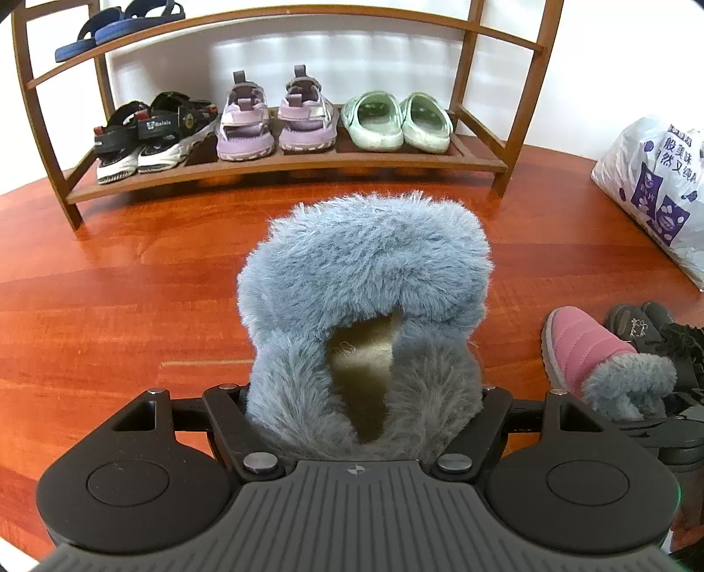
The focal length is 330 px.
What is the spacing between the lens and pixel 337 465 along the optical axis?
0.201ft

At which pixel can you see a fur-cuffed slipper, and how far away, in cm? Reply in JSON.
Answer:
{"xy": [365, 282], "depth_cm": 9.6}

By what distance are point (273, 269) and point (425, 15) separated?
340 millimetres

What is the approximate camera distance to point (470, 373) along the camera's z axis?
8.9 centimetres

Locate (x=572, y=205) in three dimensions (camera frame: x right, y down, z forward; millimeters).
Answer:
(382, -151, 495)

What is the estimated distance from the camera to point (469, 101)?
566 mm

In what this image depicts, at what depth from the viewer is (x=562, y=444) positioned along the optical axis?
0.200 feet

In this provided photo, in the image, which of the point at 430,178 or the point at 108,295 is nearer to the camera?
the point at 108,295

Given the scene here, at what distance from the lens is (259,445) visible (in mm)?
67

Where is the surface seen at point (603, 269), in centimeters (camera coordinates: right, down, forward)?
(35.8, -2.8, 39.0)

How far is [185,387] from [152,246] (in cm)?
20.1

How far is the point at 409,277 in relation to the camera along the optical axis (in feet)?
0.314

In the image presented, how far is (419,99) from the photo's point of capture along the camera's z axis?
0.435 metres

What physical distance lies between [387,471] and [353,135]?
0.424 meters

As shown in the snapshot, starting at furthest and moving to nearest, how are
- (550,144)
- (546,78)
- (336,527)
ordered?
(550,144), (546,78), (336,527)

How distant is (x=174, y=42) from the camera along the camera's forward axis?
0.382 m

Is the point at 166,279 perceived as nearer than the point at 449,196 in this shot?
Yes

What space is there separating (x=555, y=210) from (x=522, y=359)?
317 mm
